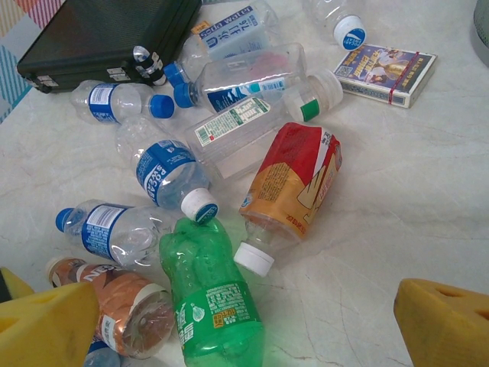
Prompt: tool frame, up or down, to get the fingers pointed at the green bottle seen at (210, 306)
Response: down

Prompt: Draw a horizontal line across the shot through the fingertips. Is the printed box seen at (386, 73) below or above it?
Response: above

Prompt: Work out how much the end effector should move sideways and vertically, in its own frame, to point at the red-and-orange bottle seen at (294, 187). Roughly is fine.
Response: right by 4 centimetres, down by 3 centimetres

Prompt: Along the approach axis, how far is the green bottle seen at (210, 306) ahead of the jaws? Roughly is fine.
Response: 8 centimetres

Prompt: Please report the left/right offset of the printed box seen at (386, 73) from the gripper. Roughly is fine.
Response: right by 15 centimetres

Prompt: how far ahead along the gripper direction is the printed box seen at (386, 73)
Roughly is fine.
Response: 26 centimetres

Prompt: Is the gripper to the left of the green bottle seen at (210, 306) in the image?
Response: nope

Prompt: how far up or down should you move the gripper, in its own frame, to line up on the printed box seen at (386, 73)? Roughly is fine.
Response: up by 4 centimetres

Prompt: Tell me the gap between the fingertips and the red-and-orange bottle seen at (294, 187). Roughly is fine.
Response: 15 centimetres

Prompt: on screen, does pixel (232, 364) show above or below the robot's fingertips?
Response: below

